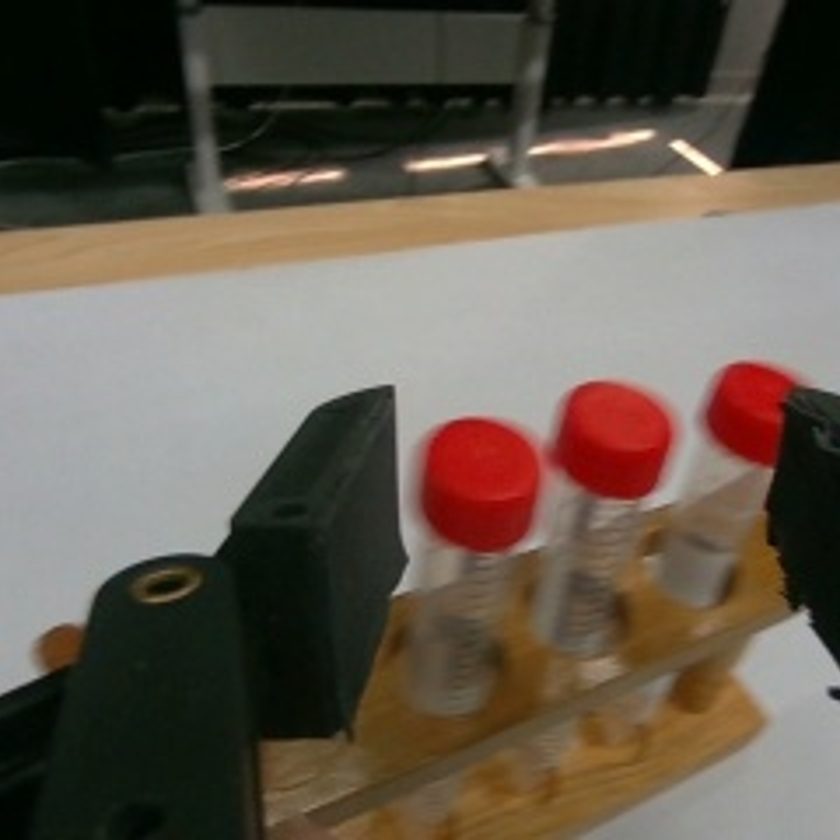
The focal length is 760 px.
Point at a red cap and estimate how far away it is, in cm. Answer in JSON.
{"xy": [477, 481], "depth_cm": 11.4}
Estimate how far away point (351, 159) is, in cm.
191.2
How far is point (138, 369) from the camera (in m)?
0.32
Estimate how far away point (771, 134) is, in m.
1.56
